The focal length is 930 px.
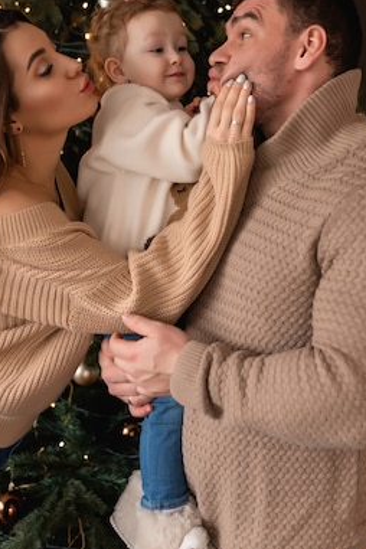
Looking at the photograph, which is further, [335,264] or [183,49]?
[183,49]

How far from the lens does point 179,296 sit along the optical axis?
4.72ft

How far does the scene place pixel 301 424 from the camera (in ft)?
4.19

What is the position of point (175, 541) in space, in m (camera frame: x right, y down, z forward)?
(-0.01, 0.42, 1.49)

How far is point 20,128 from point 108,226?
0.26 meters

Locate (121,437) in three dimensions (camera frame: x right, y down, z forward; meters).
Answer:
(-0.16, 0.43, 2.50)

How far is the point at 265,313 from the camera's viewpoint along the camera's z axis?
1.38 m

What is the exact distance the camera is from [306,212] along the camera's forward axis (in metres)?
1.34

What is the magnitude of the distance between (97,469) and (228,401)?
1.13 m

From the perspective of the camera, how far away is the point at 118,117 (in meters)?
1.78

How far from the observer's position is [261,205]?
4.64 ft

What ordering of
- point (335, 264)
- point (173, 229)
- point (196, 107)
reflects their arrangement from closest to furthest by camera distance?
point (335, 264) → point (173, 229) → point (196, 107)

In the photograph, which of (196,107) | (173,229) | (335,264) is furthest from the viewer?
(196,107)

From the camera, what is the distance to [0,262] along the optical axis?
4.97 ft

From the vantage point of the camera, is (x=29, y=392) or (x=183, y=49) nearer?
(x=29, y=392)

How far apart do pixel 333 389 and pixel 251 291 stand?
0.71 feet

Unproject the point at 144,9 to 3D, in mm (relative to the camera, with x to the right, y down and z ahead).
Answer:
(-79, -550, 1916)

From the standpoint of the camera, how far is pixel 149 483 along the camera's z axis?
154cm

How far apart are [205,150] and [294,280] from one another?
27 cm

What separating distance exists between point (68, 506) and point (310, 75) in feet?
4.24

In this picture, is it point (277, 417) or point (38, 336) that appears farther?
point (38, 336)

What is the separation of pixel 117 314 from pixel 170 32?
0.71m

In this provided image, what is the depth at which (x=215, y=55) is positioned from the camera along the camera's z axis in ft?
5.06
